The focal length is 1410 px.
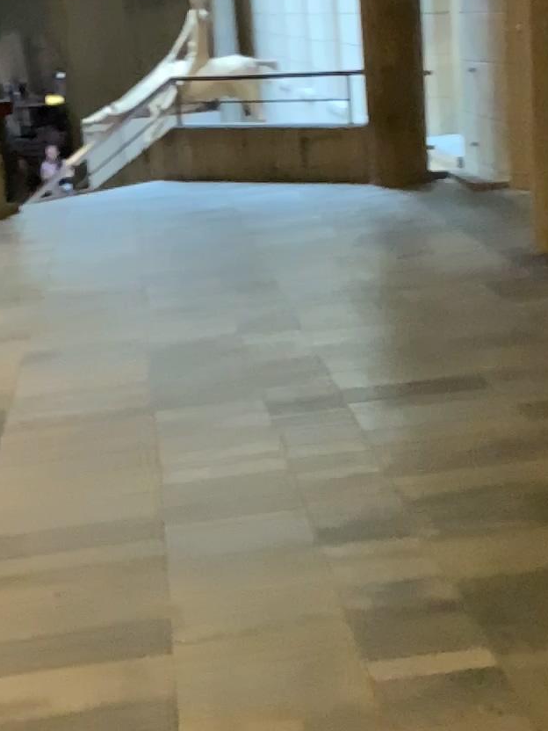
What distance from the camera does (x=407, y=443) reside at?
4.85 m

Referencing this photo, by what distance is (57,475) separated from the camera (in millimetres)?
4892

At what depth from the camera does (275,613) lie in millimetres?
3622

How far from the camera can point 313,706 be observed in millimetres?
3116

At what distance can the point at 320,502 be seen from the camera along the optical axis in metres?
4.38

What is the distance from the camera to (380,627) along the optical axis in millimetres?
3481
